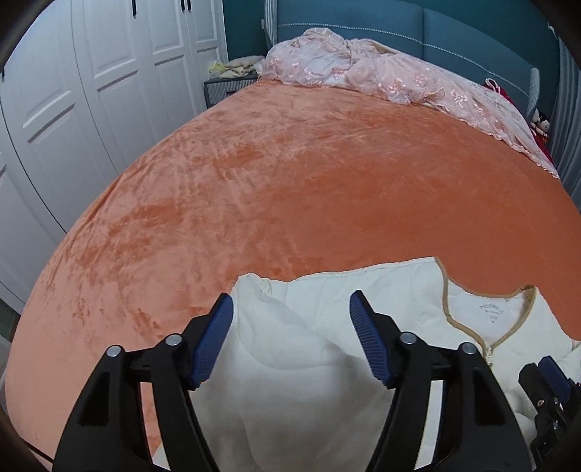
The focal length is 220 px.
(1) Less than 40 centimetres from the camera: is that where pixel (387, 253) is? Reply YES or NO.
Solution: YES
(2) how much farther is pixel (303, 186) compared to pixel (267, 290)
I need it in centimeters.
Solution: 14.9 centimetres
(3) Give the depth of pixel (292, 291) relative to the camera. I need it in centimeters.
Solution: 19.1 centimetres
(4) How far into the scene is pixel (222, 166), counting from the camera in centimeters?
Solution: 37.9 centimetres
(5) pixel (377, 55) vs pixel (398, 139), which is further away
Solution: pixel (377, 55)
